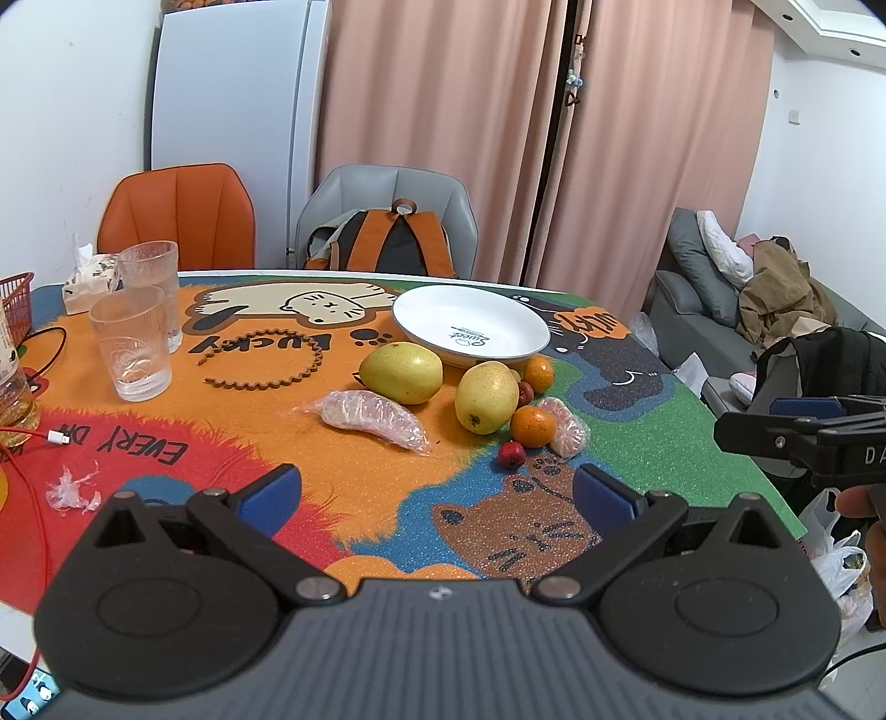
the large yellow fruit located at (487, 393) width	57 mm
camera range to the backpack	956 mm
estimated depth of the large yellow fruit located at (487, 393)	368 mm
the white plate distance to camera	578 mm
